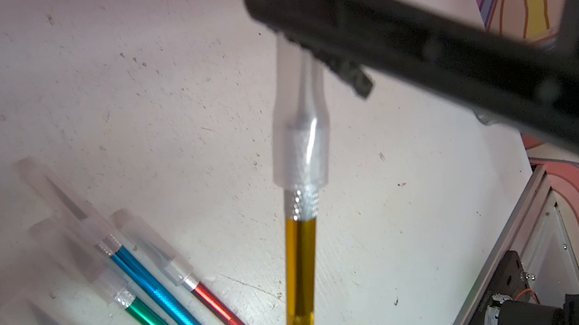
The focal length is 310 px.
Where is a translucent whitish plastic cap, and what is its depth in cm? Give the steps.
Pixel: (166, 258)
Edge pixels: (118, 210), (195, 287)
Size in the image = √((195 − 118)² + (287 − 210)²) = 109 px
Physical size ≈ 5.4 cm
Depth = focal length × physical size ÷ size in the image = 310 × 5.4 ÷ 109 = 15.4 cm
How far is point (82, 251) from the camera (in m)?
0.15
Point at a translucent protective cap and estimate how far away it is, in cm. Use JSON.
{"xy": [70, 206], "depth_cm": 14.6}
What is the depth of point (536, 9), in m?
0.44
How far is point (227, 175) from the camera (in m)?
0.20
